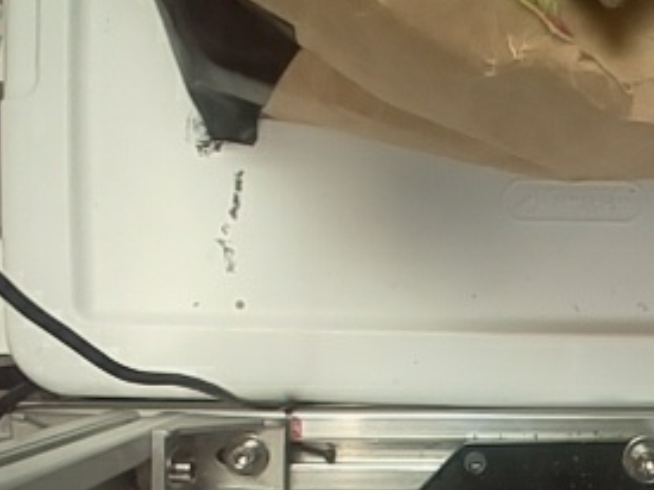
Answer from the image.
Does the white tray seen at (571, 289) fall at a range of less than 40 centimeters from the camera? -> Yes.
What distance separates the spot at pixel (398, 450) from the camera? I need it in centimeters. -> Approx. 30.0 centimeters.
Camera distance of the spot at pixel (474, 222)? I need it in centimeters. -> Approx. 30.3 centimeters.
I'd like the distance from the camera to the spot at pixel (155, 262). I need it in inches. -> Approx. 12.8 inches.
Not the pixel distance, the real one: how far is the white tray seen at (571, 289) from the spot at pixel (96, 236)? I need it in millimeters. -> Approx. 189 millimeters.
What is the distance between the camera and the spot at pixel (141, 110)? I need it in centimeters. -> Approx. 33.3 centimeters.
